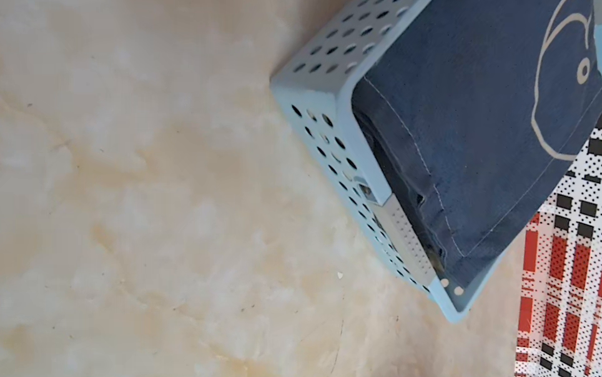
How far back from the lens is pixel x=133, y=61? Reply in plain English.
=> 9.2 inches from the camera.
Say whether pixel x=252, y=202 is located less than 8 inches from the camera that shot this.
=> no
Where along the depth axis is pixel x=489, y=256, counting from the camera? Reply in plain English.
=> Estimated at 12.6 inches.
